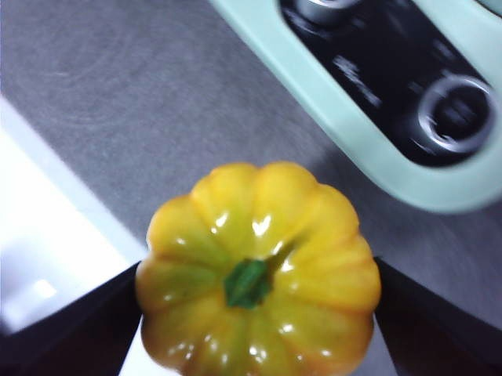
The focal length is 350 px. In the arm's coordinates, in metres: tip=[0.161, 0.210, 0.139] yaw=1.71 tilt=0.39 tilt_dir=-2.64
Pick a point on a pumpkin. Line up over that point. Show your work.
Pumpkin: at (260, 266)
Spot straight below the gripper: (259, 271)
Offset right in the image: about 0.004 m
Offset up in the image: about 0.009 m
Image right, in the arm's axes = (cos(yaw), sin(yaw)) = (cos(1.71), sin(1.71)) = (-0.139, 0.990)
Image up, in the arm's axes = (-sin(yaw), cos(yaw)) = (-0.990, -0.139)
Move = offset right * image right + offset up * image up = 0.004 * (-0.139, 0.990) + 0.009 * (-0.990, -0.139) = (-0.009, 0.003) m
Goal = tip + move = (0.161, 0.210) + (-0.009, 0.003) = (0.152, 0.213) m
Distance to move = sqrt((-0.009)^2 + 0.003^2) = 0.009 m
Already lined up (within 0.02 m)? 0.009 < 0.02, so yes
